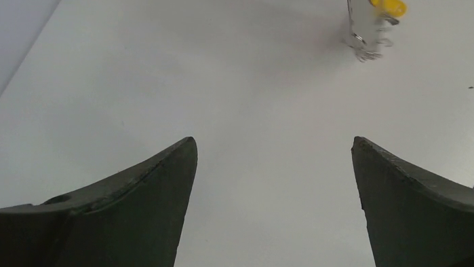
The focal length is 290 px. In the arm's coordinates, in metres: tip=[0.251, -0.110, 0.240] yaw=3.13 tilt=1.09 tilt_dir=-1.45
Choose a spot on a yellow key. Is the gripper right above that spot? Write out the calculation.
Yellow key: at (396, 7)
Where the gripper would land: (320, 157)
Offset right in the picture ~ 0.105 m
Offset up in the picture ~ 0.191 m
Picture right, in the arm's axes = (cos(yaw), sin(yaw)) = (cos(3.13), sin(3.13)) = (-1.000, 0.012)
Picture up, in the arm's axes = (-sin(yaw), cos(yaw)) = (-0.012, -1.000)
Move = offset right * picture right + offset up * picture up = 0.105 * (-1.000, 0.012) + 0.191 * (-0.012, -1.000) = (-0.107, -0.190) m
Goal = tip + move = (0.251, -0.110) + (-0.107, -0.190) = (0.144, -0.300) m
Length of the move = sqrt((-0.107)**2 + (-0.190)**2) = 0.218 m
Lined up (within 0.02 m)? 0.218 >= 0.02, so no
